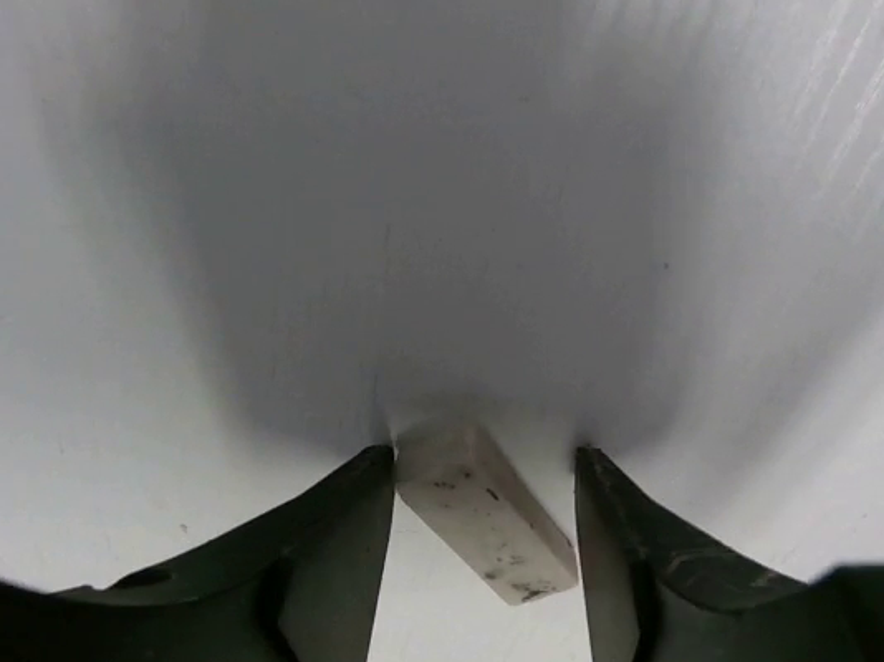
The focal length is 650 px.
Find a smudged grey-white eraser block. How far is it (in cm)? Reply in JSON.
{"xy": [459, 480], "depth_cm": 13.9}
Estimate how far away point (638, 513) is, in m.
0.100
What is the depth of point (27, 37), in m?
0.094
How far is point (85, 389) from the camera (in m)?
0.138
